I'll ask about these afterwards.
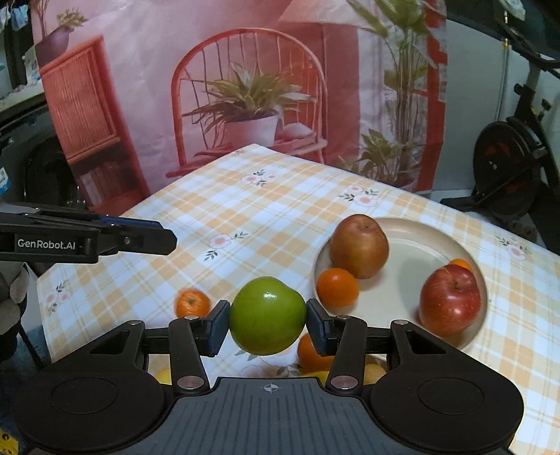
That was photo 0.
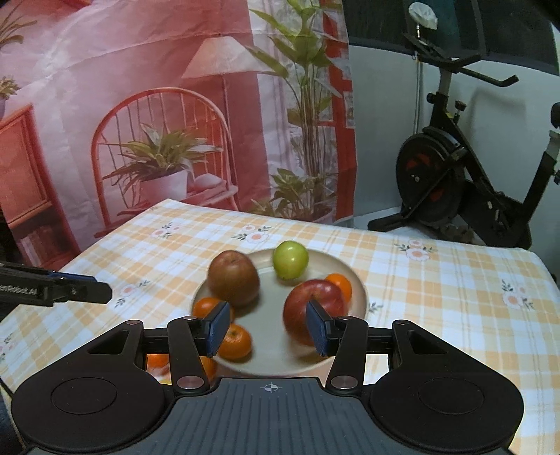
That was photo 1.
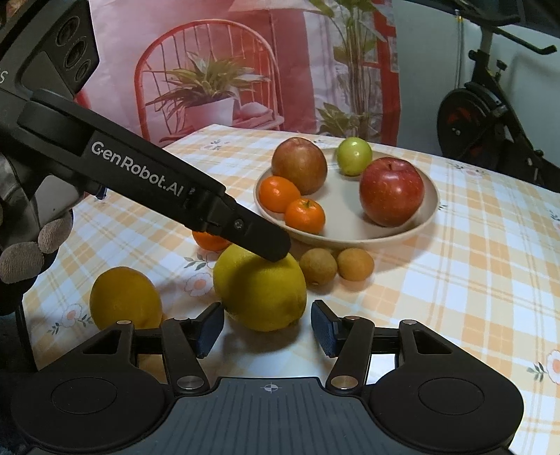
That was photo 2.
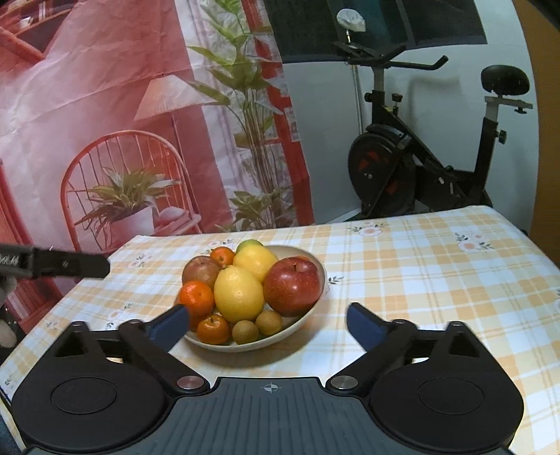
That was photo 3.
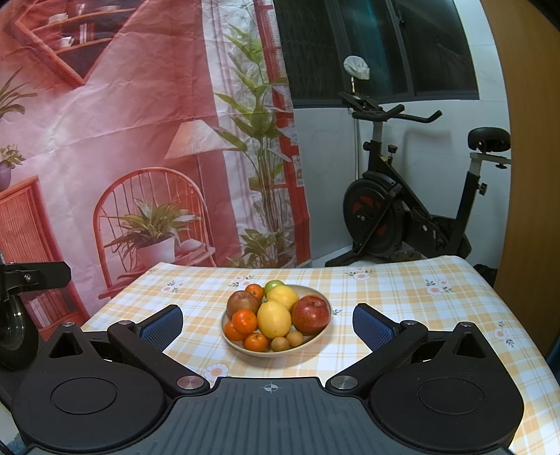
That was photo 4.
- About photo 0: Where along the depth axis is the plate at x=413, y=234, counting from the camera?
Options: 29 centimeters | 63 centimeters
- 29 centimeters
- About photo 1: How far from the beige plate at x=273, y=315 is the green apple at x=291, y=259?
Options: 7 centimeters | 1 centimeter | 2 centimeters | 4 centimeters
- 7 centimeters
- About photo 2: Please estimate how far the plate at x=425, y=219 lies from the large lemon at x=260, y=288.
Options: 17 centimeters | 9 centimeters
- 17 centimeters
